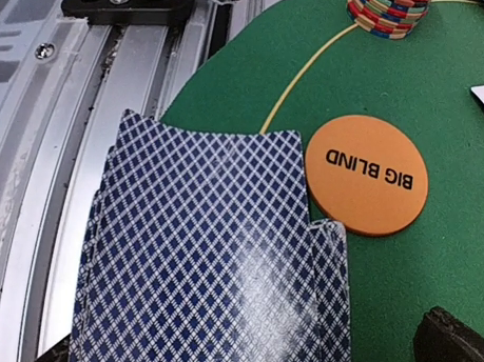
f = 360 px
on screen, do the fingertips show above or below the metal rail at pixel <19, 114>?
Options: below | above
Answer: below
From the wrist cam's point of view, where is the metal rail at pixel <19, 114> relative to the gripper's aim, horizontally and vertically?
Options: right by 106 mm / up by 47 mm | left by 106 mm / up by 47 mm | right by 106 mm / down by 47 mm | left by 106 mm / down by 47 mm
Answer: left by 106 mm / up by 47 mm
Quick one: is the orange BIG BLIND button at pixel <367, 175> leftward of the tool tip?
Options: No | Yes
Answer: No
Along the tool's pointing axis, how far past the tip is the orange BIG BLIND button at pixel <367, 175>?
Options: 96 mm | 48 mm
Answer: 48 mm
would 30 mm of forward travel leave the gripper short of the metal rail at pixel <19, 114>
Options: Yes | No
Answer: Yes
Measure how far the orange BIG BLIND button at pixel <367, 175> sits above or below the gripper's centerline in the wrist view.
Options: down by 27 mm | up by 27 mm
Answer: up by 27 mm
